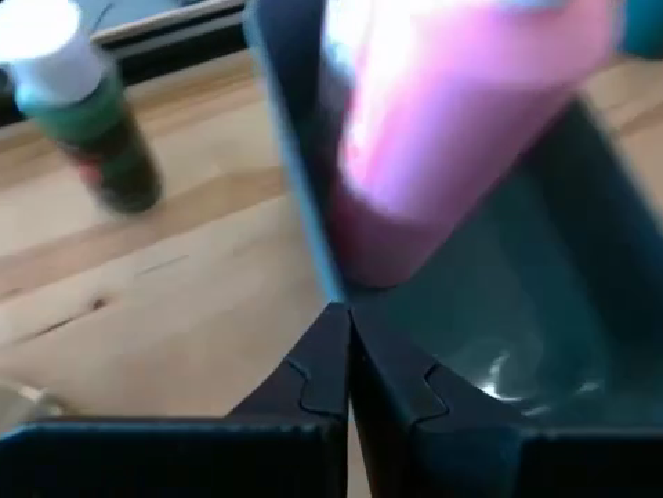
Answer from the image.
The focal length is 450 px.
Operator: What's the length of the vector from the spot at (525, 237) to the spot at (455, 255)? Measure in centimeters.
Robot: 3.8 centimeters
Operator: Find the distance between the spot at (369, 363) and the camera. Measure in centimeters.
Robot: 7.7 centimeters
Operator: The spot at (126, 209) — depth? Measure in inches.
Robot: 8.1 inches
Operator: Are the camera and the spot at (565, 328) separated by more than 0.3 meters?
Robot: no
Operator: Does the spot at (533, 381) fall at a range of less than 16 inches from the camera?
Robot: yes
